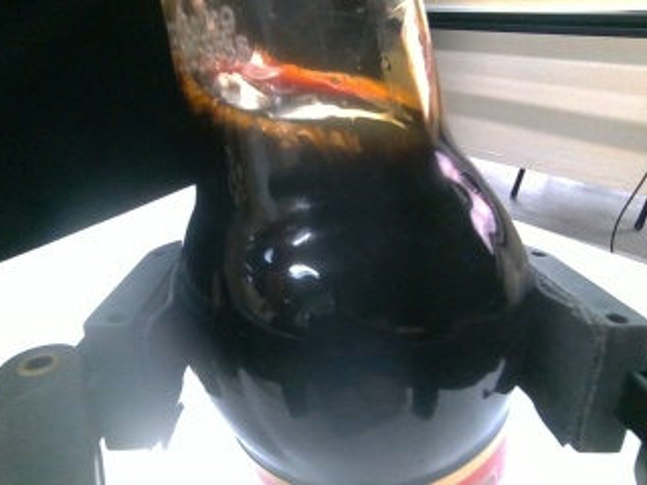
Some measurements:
I'm wondering how far pixel (435, 292) is from the bottle located at (344, 273).
0.013 metres.

how far is it pixel (114, 136) to pixel (514, 205)
(1) 0.825 metres (2) 1.441 metres
2

Depth of the bottle located at (344, 273) from the viewer?
(1) 0.058 metres (2) 0.038 metres
1

Does pixel (124, 142) lie farther from the camera than pixel (514, 205)?
(1) No (2) Yes
1

